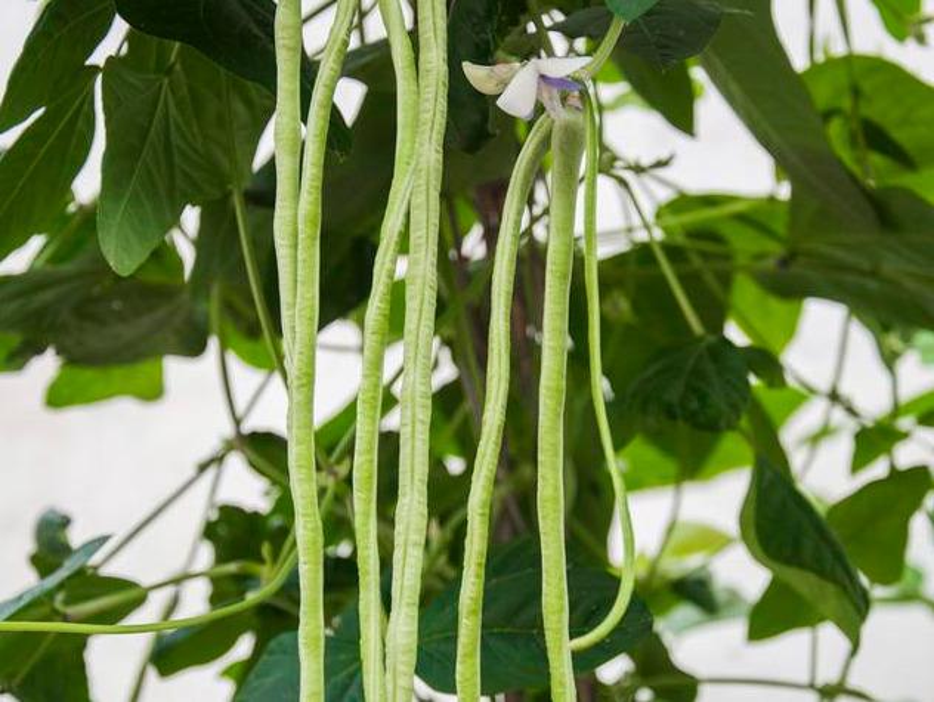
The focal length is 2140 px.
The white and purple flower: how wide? about 0.8 inches
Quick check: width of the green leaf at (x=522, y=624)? about 3.0 inches
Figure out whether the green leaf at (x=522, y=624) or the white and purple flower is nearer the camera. the white and purple flower
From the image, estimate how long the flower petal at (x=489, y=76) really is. about 0.8 inches
